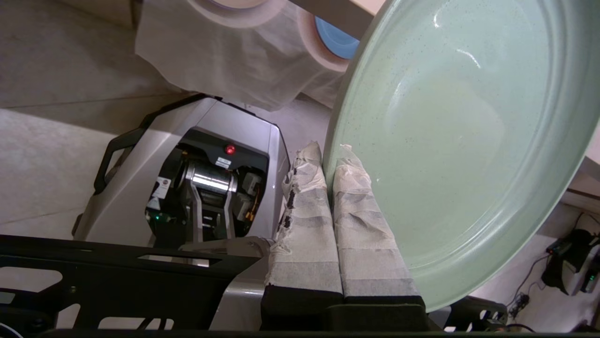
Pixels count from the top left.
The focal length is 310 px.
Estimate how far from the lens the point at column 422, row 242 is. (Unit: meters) I'd estimate 0.183 m.
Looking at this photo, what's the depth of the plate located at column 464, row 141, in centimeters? That's 17.2 cm.
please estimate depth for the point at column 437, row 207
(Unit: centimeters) Estimated at 18.1 cm.
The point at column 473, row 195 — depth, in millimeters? The point at column 473, row 195 sits about 187 mm away.
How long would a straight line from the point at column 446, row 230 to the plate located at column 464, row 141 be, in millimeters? roughly 56 mm
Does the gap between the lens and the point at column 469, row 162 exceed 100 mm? Yep.
